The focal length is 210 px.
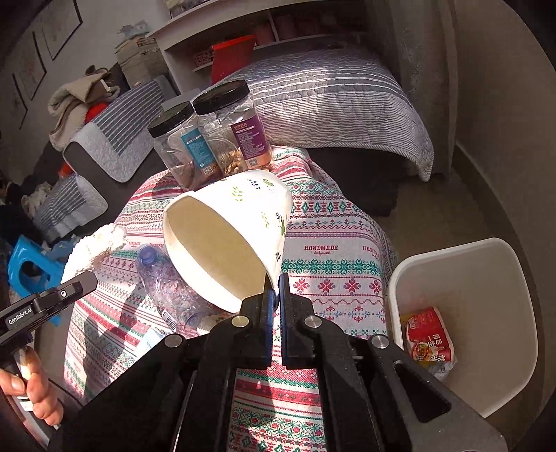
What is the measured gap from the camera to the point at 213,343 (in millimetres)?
63

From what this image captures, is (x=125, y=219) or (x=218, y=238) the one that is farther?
(x=125, y=219)

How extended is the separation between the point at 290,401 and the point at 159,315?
0.689 ft

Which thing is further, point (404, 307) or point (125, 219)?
point (125, 219)

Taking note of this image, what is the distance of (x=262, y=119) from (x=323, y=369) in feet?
1.331

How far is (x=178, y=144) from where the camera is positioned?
31.9 centimetres

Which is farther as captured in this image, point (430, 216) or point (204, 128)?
point (430, 216)

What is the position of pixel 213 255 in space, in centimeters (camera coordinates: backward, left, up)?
(-14.3, 4.5, -2.0)

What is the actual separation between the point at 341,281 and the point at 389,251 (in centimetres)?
18.3

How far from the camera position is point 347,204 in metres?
0.282

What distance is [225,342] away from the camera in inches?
2.54

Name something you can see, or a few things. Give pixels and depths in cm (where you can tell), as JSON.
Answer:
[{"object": "red wrapper", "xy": [429, 339], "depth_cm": 29.1}, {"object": "white paper cup", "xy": [228, 240], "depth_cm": 14.1}, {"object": "white trash bin", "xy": [487, 264]}, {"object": "quilted bed", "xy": [323, 94], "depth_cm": 31.8}]

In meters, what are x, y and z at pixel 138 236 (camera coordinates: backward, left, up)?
(-0.362, 0.280, -0.020)

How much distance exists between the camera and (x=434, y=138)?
1.444ft

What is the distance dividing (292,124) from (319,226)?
0.207 meters

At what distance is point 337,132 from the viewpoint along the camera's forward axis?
0.353 metres

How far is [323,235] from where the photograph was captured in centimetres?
26.2

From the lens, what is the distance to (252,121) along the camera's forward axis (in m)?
0.289
